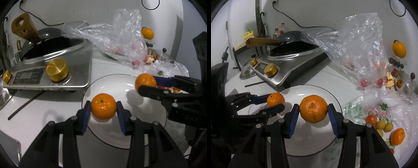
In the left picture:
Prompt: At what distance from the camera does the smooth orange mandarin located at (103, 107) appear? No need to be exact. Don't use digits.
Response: ten centimetres

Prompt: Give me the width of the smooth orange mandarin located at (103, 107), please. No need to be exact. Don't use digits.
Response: four centimetres

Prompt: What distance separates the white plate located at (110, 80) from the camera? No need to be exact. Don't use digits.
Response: twenty centimetres

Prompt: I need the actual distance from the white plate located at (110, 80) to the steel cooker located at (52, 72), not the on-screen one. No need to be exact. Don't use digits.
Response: fourteen centimetres

